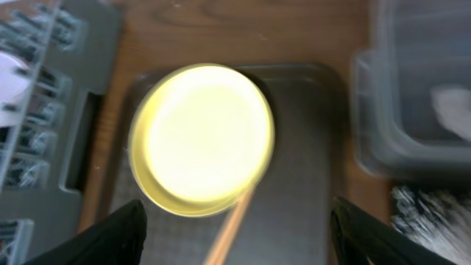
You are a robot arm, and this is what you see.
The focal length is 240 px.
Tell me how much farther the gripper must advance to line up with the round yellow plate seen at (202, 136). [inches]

7.9 in

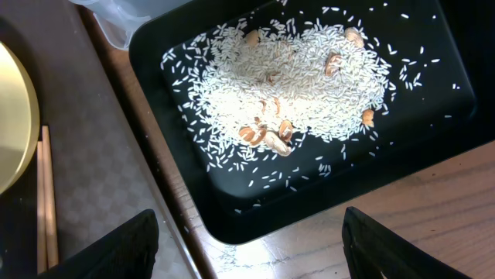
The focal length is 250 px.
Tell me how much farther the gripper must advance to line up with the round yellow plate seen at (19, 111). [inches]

5.7 in

